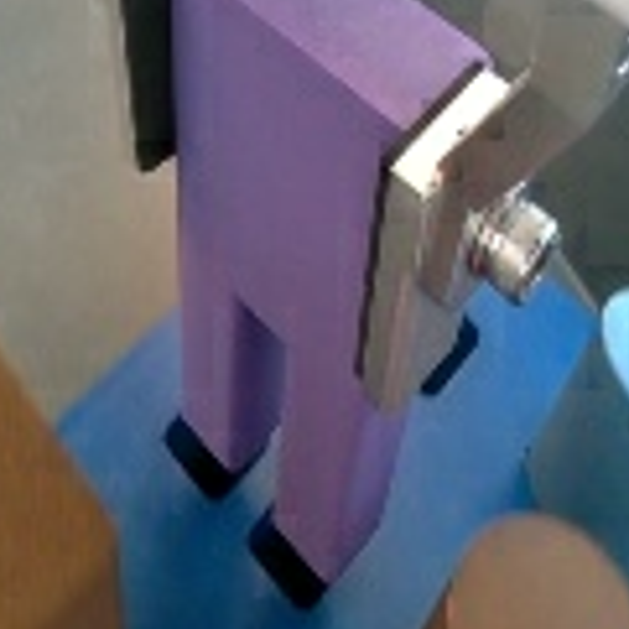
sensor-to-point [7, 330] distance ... 290 mm
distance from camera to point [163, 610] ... 200 mm
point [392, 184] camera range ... 114 mm
